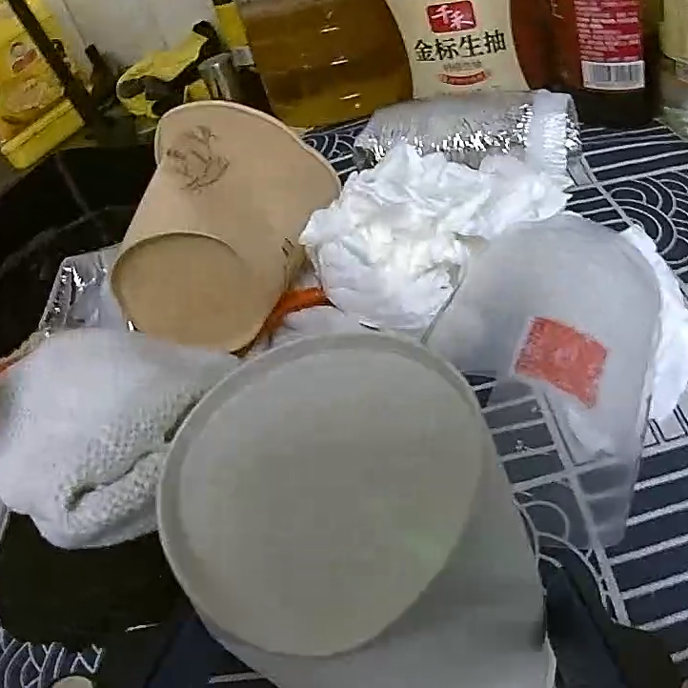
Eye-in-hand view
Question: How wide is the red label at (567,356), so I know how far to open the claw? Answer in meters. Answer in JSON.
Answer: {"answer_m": 0.018}

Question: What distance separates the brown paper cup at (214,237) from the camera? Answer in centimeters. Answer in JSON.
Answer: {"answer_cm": 15.0}

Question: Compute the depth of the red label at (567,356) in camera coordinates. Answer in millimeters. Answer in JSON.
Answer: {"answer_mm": 115}

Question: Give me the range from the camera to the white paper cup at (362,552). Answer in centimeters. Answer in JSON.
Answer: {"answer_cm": 7.6}

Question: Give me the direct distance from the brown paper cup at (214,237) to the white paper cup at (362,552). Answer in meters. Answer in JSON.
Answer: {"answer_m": 0.110}

